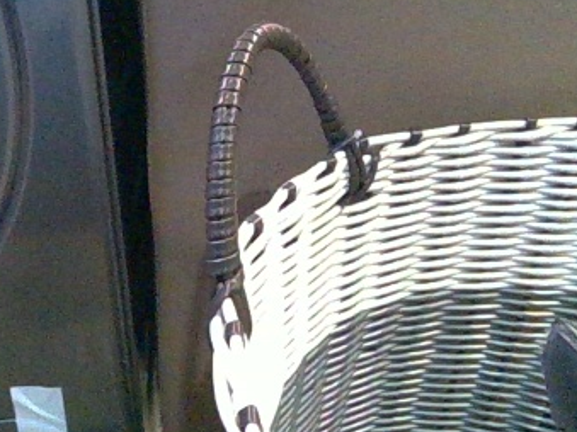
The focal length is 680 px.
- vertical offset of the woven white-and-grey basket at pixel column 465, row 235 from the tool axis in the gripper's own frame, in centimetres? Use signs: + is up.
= -15.9
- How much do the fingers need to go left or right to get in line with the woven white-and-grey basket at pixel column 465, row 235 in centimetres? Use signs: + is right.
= 15.6
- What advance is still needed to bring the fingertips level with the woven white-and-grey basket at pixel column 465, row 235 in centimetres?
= 26.6
